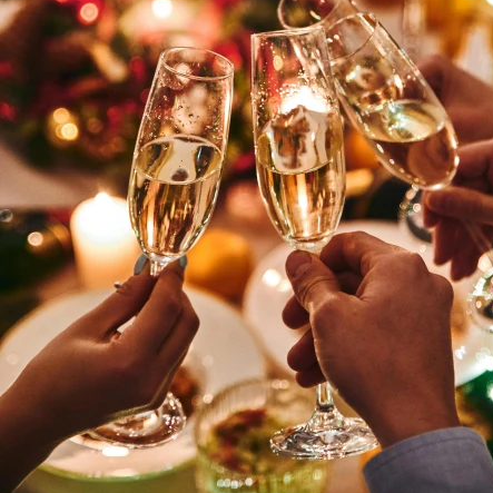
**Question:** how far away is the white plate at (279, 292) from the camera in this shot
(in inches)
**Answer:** about 39.8in

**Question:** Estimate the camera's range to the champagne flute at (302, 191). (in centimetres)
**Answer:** about 85.1cm

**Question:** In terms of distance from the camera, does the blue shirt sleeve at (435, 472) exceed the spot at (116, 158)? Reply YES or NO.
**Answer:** NO

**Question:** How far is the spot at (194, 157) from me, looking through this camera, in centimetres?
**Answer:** about 84.7cm

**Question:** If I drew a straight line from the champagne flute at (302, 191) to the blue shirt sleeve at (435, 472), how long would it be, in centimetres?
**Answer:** about 18.1cm

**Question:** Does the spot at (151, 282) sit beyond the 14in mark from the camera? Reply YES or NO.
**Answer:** YES

